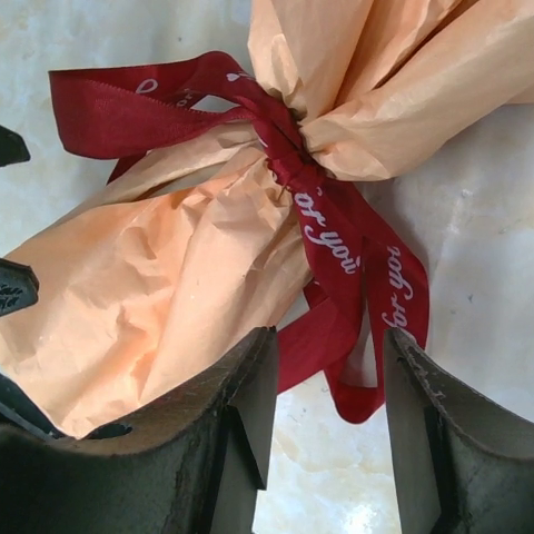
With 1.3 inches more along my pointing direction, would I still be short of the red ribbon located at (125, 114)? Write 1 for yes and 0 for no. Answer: 1
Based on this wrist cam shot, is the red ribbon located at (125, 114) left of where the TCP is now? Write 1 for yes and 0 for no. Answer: 1
